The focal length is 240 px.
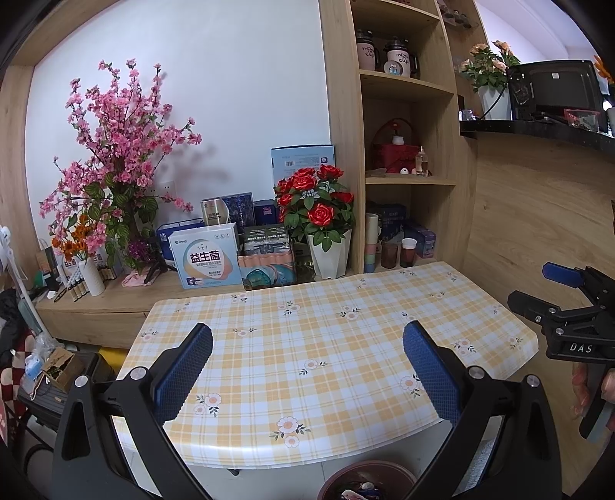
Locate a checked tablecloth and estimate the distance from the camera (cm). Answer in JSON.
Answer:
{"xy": [327, 339], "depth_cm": 58.2}

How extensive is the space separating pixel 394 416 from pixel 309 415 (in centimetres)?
16.8

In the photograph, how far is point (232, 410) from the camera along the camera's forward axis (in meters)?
0.390

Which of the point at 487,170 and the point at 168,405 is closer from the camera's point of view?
the point at 168,405

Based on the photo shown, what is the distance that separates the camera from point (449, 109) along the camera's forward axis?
674 millimetres

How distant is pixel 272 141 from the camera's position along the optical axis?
97.3cm

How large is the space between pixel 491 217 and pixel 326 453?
963 mm

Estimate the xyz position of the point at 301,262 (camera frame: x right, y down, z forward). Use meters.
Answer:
(-0.021, 0.030, 1.037)

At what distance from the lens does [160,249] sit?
39.47 inches

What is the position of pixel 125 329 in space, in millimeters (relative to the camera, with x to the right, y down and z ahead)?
(-820, 336, 802)

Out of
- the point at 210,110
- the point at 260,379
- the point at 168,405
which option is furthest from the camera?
the point at 210,110

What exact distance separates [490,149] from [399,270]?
2.085 feet

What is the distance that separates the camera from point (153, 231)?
94.9cm

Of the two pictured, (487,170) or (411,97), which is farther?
(411,97)

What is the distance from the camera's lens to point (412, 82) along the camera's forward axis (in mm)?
601

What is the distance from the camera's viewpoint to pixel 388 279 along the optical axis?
2.686ft

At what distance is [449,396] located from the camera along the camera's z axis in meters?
0.063

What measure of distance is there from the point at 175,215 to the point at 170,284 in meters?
0.352
